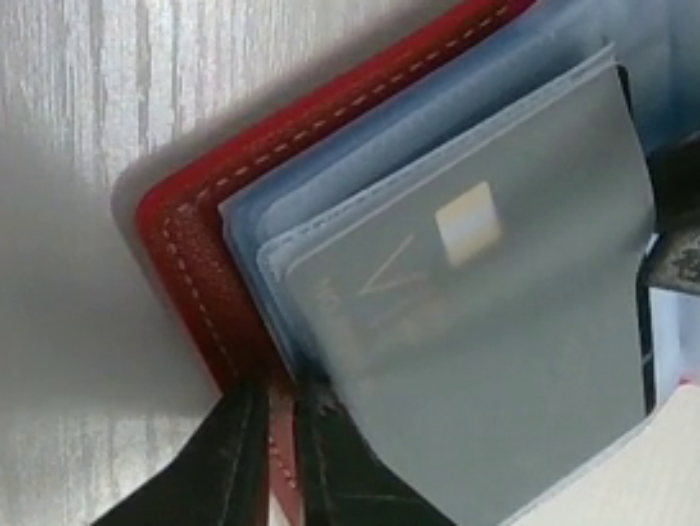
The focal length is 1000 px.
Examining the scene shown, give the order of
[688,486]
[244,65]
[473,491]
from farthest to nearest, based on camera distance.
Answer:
[688,486] → [473,491] → [244,65]

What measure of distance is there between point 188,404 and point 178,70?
0.05m

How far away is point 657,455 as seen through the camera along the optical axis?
0.23 m

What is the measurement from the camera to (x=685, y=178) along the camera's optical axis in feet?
0.49

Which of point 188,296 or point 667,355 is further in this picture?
point 667,355

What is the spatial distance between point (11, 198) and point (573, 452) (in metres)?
0.10

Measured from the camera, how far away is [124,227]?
0.13 m

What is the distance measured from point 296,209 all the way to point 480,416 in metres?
0.05

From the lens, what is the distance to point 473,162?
133 millimetres

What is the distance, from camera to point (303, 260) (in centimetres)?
12.7

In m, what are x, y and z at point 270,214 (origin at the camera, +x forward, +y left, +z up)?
(0.126, 0.010, 0.006)

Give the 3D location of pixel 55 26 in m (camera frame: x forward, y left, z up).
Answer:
(0.110, 0.033, 0.026)

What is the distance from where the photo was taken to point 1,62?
0.11m

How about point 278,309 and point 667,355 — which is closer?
point 278,309

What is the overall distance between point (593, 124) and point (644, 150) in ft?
0.05

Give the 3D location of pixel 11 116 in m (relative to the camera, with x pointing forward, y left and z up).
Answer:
(0.112, 0.039, 0.017)

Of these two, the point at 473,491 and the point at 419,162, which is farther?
the point at 473,491

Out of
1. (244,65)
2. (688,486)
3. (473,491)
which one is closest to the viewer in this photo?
(244,65)

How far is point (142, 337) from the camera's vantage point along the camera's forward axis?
0.14 meters

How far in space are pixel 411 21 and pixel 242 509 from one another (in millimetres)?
71

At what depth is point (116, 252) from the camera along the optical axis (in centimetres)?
12.8

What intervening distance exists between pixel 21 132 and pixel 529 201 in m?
0.07

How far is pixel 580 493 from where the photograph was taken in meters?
0.22
